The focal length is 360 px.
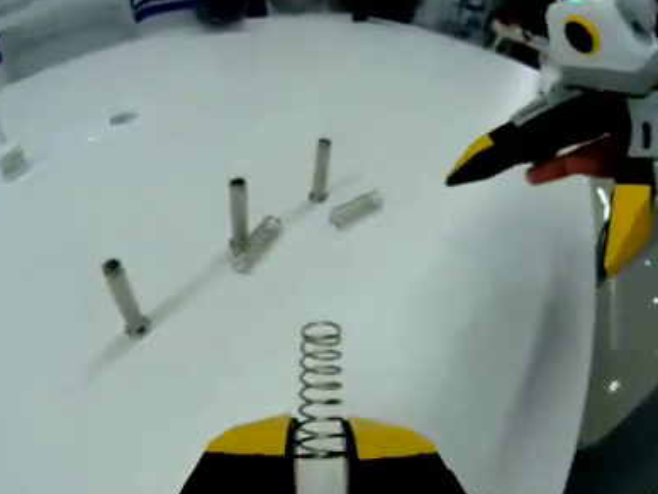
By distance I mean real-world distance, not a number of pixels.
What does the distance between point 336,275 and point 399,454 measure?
0.599 ft

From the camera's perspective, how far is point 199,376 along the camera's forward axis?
0.19 metres

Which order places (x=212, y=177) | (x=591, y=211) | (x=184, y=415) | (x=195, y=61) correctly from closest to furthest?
(x=184, y=415)
(x=212, y=177)
(x=591, y=211)
(x=195, y=61)

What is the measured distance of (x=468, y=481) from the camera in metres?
0.16

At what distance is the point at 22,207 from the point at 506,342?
0.45m

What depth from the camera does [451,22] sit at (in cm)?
235.2

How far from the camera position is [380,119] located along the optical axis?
0.48m

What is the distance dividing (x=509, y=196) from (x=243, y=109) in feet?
1.18

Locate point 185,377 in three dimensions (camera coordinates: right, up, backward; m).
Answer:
(-0.082, -0.076, -0.186)

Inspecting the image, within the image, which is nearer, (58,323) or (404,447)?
(404,447)

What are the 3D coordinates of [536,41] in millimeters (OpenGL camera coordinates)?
(3302, 3204, -4288)

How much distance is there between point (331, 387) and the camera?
0.20m

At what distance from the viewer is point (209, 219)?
28.7 centimetres

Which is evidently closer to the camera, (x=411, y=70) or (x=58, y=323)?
(x=58, y=323)

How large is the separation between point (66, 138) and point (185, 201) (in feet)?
0.82

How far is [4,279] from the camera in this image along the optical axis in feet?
0.67

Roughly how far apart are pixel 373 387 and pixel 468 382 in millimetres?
64

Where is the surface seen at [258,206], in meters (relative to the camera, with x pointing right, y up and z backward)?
(-0.061, 0.035, -0.307)

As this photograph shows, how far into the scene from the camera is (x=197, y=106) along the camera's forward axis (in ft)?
1.49

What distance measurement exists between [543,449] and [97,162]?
1.573 feet

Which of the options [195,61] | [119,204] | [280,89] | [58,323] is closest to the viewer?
[58,323]

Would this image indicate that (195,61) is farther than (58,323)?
Yes

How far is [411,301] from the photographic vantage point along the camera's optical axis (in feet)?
0.83
